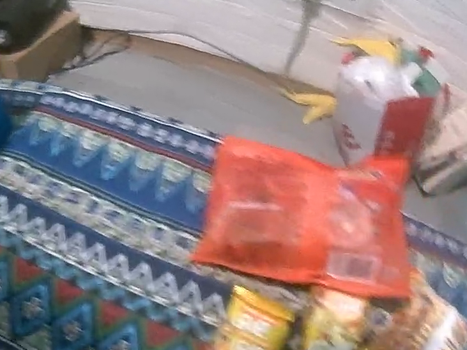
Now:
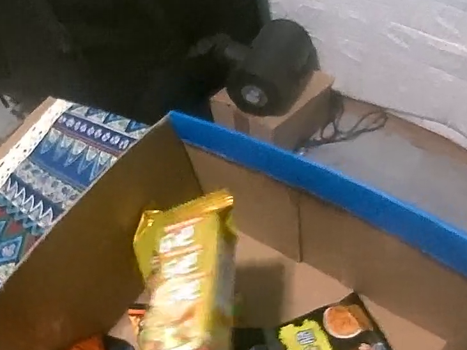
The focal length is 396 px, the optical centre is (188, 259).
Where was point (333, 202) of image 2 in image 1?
out of view
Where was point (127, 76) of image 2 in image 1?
out of view
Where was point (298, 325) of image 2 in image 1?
out of view
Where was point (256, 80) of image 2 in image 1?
[2, 24]
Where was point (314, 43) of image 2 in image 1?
out of view
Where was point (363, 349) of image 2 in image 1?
out of view
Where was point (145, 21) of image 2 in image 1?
out of view
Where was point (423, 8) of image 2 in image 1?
out of view
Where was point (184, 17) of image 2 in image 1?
out of view
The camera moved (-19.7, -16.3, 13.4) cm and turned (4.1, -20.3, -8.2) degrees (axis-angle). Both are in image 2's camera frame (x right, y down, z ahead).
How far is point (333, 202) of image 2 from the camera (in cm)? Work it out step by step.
Same point in image 1: out of view, so can't triangulate
Depth ~ 20.1 cm
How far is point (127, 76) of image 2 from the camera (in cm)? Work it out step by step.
Same point in image 1: out of view, so can't triangulate
Depth ~ 61.6 cm
